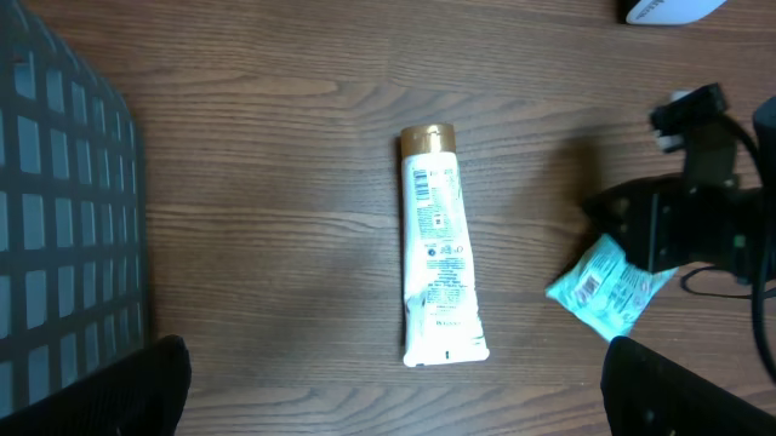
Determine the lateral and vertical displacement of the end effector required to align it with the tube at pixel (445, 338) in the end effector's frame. right: 1.9 in, then down: 6.7 in
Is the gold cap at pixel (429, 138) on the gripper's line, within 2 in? yes
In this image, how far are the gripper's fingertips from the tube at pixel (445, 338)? ~10.2 in
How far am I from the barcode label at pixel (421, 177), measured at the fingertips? ~9.7 in
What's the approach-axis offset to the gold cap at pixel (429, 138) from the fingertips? ~10.1 in
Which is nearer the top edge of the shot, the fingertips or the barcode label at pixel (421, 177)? the barcode label at pixel (421, 177)
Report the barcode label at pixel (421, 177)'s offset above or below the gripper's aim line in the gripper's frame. down: 1.6 in
